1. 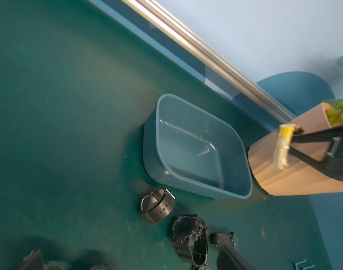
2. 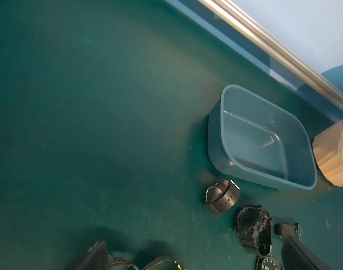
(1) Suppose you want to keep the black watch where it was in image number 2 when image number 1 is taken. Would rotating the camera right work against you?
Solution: yes
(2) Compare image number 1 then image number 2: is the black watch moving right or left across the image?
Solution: right
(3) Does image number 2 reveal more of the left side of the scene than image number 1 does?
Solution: yes
